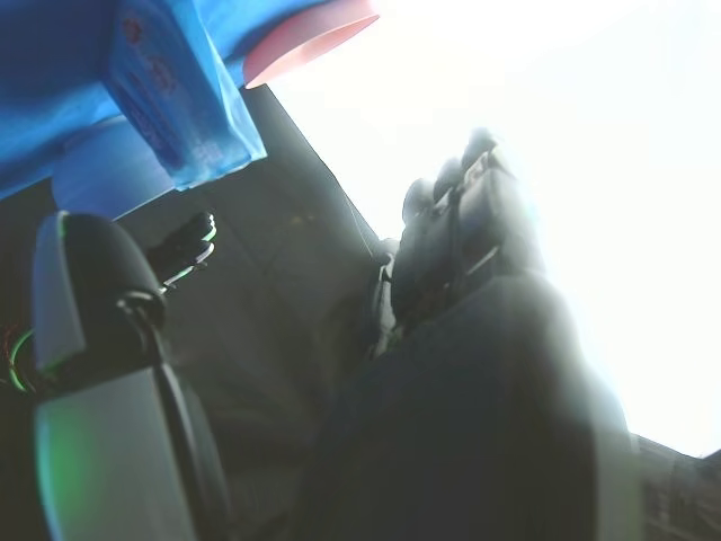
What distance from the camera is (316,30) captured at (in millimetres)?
286
